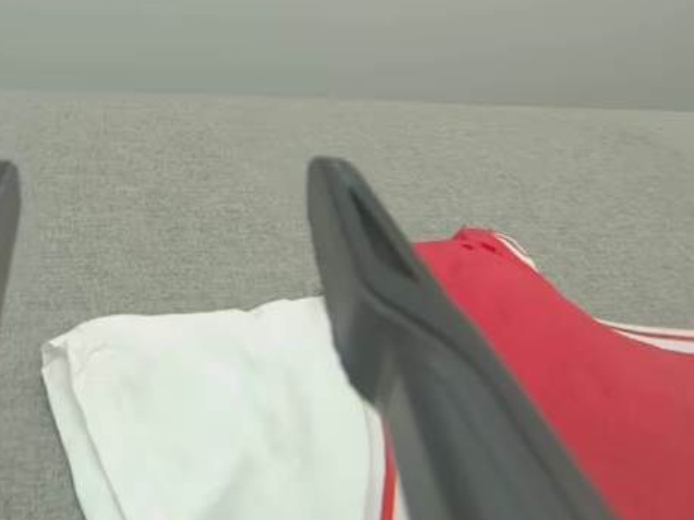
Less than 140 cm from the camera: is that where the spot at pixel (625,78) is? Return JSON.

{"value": true}

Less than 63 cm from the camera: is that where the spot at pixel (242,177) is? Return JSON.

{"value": true}

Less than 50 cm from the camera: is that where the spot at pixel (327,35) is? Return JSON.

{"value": false}

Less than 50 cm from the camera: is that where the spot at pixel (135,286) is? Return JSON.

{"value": true}

